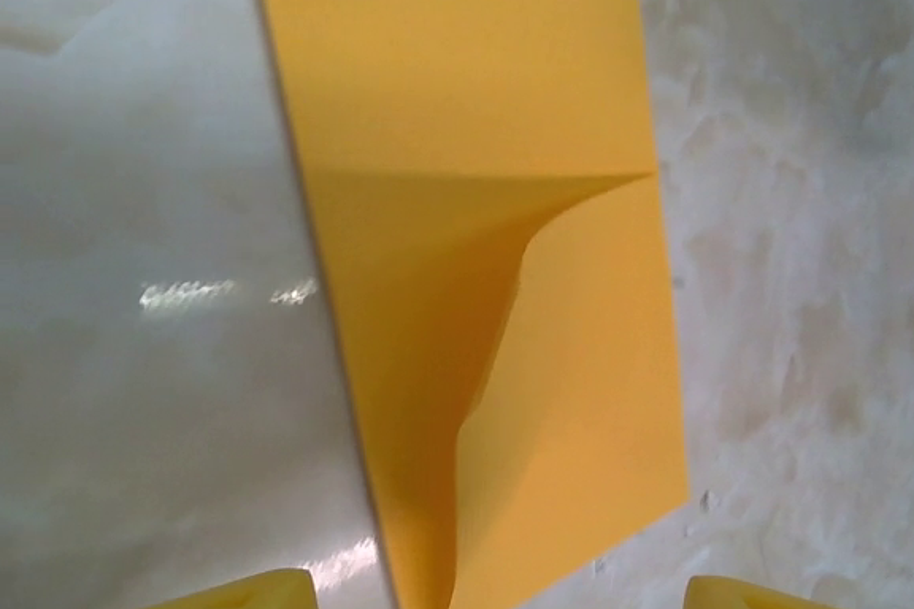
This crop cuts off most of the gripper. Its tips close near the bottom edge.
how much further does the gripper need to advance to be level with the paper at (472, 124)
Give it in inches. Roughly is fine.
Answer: Looks like 3 inches.
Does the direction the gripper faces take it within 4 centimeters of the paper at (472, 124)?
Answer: No
